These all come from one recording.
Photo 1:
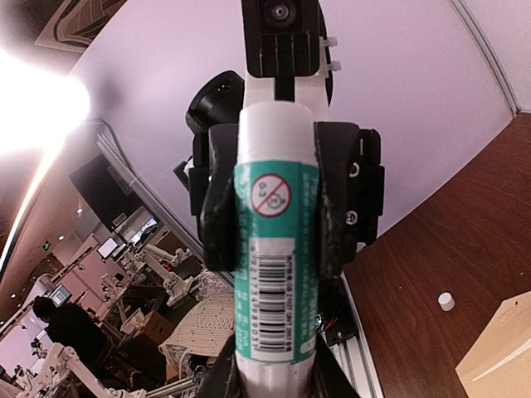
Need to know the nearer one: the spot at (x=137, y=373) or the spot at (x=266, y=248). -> The spot at (x=266, y=248).
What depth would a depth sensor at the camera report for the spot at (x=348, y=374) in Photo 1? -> 419 millimetres.
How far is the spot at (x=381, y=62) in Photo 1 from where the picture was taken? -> 609 millimetres.
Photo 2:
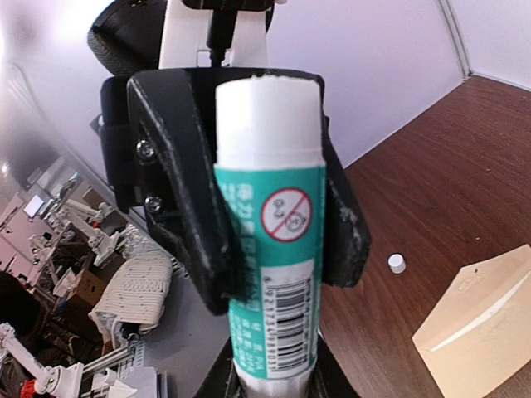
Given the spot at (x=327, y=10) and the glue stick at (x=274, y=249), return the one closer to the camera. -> The glue stick at (x=274, y=249).
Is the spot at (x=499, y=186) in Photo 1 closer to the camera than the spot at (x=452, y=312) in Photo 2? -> No.
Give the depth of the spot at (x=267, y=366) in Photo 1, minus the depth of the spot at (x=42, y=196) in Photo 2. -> -2885 millimetres.
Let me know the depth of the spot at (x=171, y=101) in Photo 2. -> 72 millimetres.
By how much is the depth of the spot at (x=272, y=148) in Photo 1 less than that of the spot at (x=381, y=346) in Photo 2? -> 269 millimetres.
